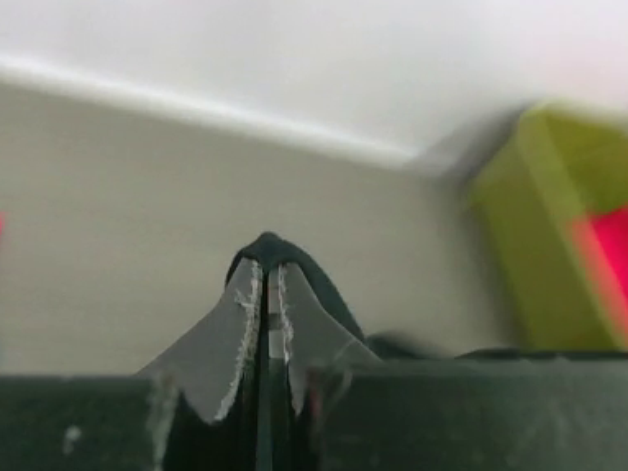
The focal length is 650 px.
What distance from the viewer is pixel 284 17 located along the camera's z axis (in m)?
0.70

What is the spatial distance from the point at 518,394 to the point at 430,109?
868 mm

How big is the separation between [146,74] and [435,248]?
434mm

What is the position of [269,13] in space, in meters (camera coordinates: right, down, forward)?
(-0.049, -0.246, 0.699)

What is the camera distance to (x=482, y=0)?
2.358 ft

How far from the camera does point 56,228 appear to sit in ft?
2.10

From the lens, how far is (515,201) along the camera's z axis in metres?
0.85

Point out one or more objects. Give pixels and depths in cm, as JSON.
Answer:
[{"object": "tub", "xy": [579, 238], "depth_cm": 74.6}]

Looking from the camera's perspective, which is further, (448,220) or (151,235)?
(448,220)

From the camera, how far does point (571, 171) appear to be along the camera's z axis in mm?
1015

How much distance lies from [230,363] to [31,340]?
0.56 m

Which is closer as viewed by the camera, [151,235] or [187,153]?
[151,235]

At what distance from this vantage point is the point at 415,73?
0.81 metres

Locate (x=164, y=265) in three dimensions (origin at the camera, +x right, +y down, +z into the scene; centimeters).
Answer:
(-15.7, 3.1, 67.6)

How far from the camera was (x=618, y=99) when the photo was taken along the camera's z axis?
35.47 inches

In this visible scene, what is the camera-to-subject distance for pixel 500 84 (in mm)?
846

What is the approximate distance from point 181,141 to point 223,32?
14.3 centimetres

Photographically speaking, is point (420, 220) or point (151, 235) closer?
point (151, 235)
